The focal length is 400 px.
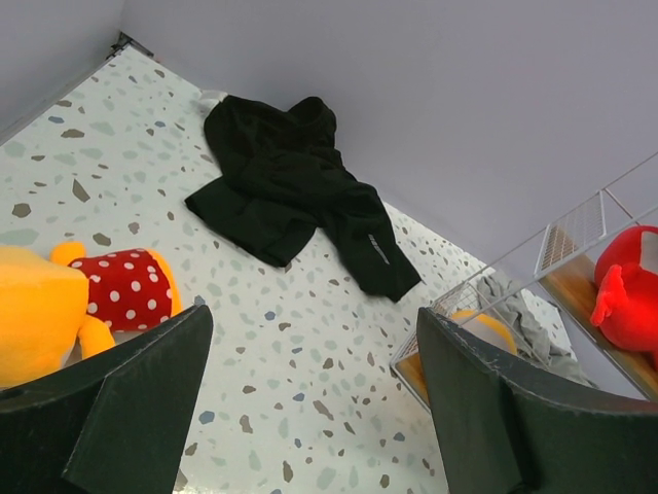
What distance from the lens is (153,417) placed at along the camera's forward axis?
0.100m

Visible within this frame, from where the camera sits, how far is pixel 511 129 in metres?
0.716

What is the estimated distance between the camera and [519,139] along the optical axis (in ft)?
2.391

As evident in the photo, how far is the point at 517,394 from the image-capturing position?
0.072m

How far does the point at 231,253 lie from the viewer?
519 millimetres

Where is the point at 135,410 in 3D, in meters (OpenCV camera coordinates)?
(-0.046, 0.036, 0.090)

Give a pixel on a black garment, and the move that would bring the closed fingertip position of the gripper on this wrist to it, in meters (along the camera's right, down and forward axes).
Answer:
(289, 189), offset (-0.059, -0.112, 0.434)

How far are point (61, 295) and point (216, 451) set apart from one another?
195mm

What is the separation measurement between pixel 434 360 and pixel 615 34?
71.5 cm

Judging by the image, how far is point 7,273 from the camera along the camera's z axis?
0.280m

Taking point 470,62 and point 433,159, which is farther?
point 433,159

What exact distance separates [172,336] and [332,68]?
2.125ft

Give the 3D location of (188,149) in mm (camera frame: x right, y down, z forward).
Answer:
(-215, -147, 584)

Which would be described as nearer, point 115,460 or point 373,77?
point 115,460

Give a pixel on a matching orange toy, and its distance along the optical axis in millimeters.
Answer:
(72, 303), 305 millimeters

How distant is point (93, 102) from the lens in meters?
0.530

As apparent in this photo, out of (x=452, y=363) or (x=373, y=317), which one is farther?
(x=373, y=317)

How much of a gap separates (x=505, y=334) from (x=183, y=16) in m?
0.703

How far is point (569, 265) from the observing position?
0.484m
